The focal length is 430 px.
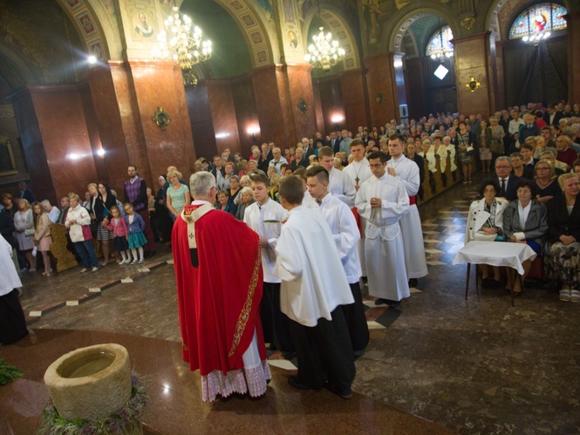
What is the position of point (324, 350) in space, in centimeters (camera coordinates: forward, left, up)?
(339, -27, -105)

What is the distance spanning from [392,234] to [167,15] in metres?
9.25

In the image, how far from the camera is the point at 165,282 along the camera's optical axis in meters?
7.44

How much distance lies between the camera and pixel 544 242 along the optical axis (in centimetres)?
516

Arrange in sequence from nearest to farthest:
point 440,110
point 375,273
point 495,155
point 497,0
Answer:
point 375,273 < point 495,155 < point 497,0 < point 440,110

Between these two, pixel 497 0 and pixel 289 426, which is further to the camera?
pixel 497 0

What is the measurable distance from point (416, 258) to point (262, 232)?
2.22 metres

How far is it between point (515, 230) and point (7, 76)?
46.6ft

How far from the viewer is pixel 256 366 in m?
3.48

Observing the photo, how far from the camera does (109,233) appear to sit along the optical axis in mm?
9044

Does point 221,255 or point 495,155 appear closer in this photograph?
point 221,255

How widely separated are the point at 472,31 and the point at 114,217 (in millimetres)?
15573

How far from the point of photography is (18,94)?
12.4 m

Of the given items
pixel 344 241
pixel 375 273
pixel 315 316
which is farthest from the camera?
pixel 375 273

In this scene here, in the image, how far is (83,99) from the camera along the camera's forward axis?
41.7 feet

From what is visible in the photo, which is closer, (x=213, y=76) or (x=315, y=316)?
(x=315, y=316)

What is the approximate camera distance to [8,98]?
1278cm

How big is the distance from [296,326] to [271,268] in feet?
2.71

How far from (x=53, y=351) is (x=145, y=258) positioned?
4057 mm

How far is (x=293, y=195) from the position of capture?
3247mm

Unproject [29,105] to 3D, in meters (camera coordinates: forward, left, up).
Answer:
(12.26, 7.46, 3.19)

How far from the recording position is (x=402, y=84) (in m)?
20.5

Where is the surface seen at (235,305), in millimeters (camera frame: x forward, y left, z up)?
(3317, 423, -678)
